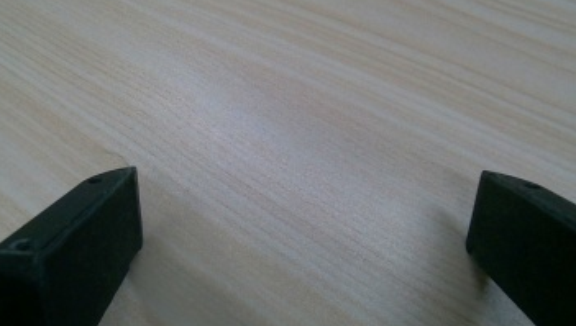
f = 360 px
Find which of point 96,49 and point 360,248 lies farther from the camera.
point 96,49

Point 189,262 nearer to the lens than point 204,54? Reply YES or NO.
YES.

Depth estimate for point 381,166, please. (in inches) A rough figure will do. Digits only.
4

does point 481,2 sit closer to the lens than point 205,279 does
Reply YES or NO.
NO.

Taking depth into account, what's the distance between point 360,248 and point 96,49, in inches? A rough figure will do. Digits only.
5

